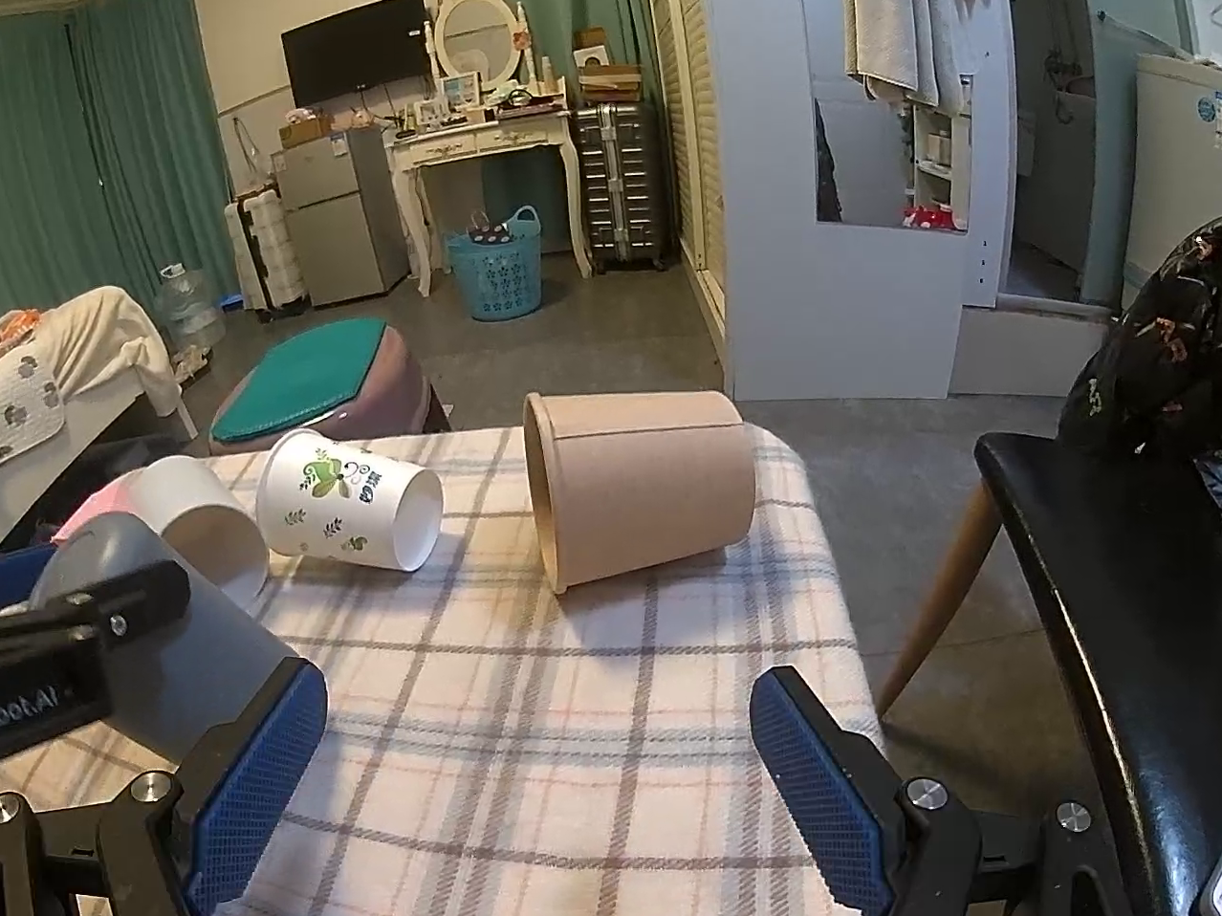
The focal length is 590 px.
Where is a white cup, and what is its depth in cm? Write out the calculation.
Location: (326, 498)
Endpoints: (332, 557), (367, 451)
Apparent span = √((367 - 332)² + (557 - 451)²) = 112 px
True span ≈ 5.6 cm
Depth = focal length · true span / apparent span = 590 · 5.6 / 112 = 29.5 cm
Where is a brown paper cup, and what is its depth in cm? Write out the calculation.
Location: (639, 481)
Endpoints: (633, 394), (650, 565)
Apparent span = √((650 - 633)² + (565 - 394)²) = 172 px
True span ≈ 7.2 cm
Depth = focal length · true span / apparent span = 590 · 7.2 / 172 = 24.7 cm
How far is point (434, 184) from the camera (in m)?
2.38
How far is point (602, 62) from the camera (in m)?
2.01
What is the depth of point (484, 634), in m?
0.26
